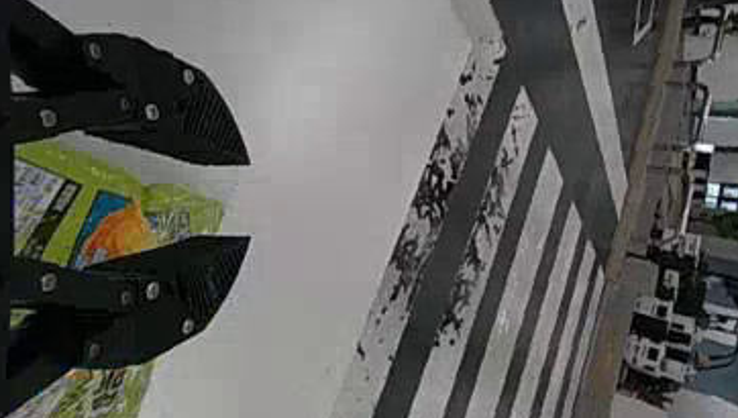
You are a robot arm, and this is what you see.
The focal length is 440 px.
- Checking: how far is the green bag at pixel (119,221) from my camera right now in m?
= 0.26
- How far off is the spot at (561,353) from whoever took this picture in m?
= 4.47
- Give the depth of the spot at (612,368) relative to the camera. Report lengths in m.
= 6.51
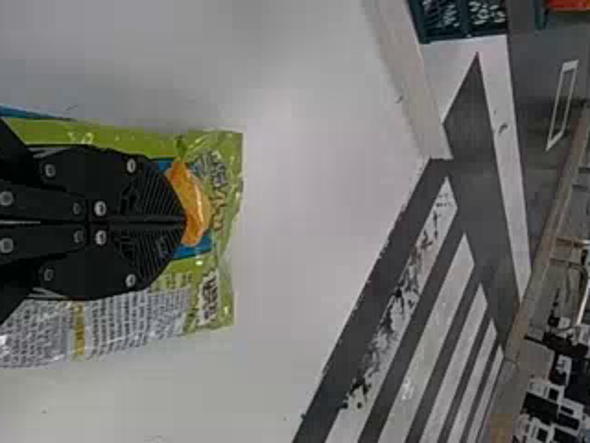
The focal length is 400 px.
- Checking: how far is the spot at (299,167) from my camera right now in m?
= 0.44
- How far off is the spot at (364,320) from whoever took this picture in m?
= 2.21
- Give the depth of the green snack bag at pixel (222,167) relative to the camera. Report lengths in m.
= 0.32
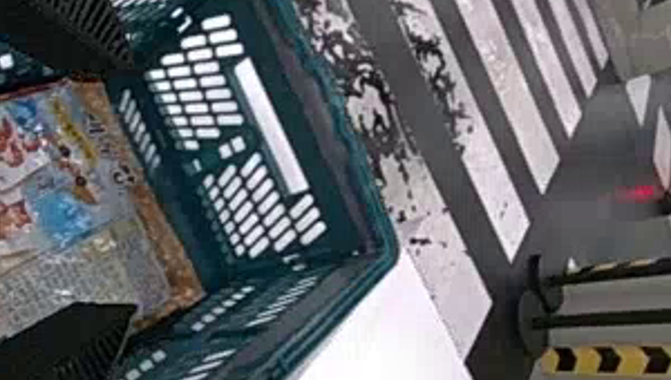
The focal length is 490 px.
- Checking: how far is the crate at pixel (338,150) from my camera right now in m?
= 0.28
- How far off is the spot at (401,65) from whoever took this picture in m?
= 2.16
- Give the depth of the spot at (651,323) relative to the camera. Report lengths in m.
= 2.09
